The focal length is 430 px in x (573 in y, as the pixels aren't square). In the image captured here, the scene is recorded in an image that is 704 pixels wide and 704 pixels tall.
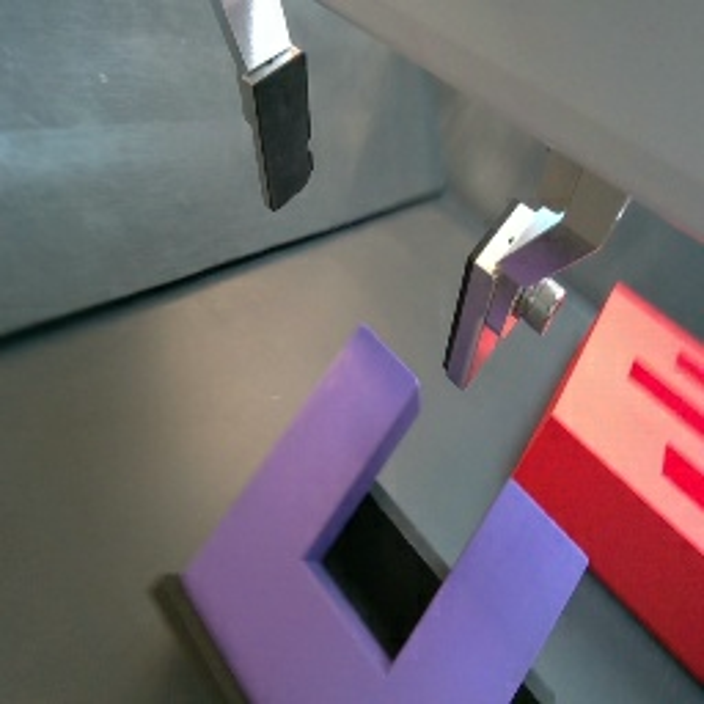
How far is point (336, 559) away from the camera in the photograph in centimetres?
20.5

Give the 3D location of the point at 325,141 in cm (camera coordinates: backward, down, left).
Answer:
(-40.7, -15.0, 1.7)

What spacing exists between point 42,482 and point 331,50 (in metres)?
0.38

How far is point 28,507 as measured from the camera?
0.18m

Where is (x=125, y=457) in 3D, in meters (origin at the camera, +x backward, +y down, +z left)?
(-0.210, 0.039, 0.108)

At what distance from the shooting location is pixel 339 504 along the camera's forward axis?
154 millimetres

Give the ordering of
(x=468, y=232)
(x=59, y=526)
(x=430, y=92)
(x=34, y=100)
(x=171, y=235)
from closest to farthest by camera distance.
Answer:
(x=59, y=526) < (x=34, y=100) < (x=171, y=235) < (x=468, y=232) < (x=430, y=92)

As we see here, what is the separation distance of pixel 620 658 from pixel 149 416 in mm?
273

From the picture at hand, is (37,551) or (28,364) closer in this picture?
(37,551)

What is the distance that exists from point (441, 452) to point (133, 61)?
282 millimetres

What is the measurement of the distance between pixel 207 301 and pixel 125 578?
15.4cm

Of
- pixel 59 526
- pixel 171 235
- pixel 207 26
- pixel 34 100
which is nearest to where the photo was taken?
pixel 59 526

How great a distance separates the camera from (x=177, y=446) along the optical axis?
223 mm

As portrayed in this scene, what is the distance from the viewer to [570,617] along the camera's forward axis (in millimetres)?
237

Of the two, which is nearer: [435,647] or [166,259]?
[435,647]

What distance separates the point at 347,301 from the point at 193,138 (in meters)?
0.15

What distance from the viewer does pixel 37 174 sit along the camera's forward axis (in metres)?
0.24

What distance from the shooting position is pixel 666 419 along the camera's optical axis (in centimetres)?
29.1

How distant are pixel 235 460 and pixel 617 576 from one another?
226 millimetres

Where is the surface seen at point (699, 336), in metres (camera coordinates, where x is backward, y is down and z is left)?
(-0.442, -0.012, -0.370)

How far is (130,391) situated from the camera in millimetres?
234

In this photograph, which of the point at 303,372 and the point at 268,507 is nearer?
the point at 268,507

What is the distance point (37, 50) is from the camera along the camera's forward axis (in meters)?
0.24
